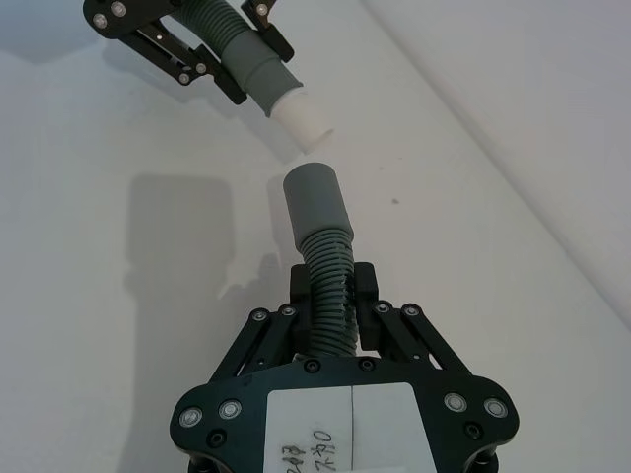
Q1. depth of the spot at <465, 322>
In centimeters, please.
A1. Roughly 29.7 cm.

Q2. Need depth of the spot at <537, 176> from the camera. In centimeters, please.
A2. It's roughly 39.8 cm from the lens.

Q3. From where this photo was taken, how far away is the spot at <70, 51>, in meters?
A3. Close to 0.267 m.

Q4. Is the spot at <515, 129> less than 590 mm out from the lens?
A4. Yes.

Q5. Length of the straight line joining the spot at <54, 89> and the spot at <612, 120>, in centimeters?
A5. Somewhere around 44.6 cm.

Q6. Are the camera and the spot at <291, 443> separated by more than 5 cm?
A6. Yes.

